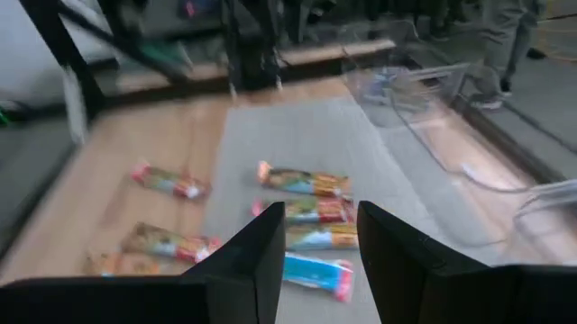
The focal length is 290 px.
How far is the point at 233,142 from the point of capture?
20.93 inches

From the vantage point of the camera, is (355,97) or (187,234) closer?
(187,234)

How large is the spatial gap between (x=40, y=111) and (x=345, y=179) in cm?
69.5

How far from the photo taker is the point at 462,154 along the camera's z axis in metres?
0.45

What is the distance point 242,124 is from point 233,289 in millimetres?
544

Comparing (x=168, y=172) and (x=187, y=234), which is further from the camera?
(x=168, y=172)

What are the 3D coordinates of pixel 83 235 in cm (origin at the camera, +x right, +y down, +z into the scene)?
(-28.8, 9.8, 39.5)

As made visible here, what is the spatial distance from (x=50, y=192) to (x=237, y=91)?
395mm

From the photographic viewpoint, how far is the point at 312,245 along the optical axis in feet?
1.12

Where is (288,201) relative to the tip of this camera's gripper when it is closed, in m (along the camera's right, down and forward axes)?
(-0.017, 0.032, 0.282)

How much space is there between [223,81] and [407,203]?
1.610 feet

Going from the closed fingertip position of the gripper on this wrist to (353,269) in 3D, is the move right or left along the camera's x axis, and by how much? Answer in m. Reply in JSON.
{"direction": "right", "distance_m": 0.057}

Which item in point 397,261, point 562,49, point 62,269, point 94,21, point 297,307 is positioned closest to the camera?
point 397,261

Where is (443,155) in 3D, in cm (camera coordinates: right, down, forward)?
(23.4, -1.3, 45.6)

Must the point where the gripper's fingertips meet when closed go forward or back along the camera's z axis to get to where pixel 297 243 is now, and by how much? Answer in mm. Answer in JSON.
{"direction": "forward", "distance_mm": 232}

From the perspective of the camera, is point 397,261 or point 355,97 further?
point 355,97

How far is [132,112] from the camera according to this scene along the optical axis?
0.65m

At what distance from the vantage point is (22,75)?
8.452 ft

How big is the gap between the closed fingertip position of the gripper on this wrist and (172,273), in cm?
28.7

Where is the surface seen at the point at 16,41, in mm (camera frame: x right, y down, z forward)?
(-2407, -1056, 2514)

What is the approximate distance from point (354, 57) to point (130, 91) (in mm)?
539

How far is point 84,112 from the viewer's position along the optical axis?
24.14 inches

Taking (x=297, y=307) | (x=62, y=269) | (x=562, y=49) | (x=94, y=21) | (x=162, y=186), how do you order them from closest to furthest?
(x=297, y=307) < (x=62, y=269) < (x=162, y=186) < (x=94, y=21) < (x=562, y=49)

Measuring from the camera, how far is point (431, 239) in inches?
2.78

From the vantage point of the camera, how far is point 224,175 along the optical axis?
0.46 meters

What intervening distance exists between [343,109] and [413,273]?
21.35 inches

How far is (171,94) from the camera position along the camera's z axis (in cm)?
67.3
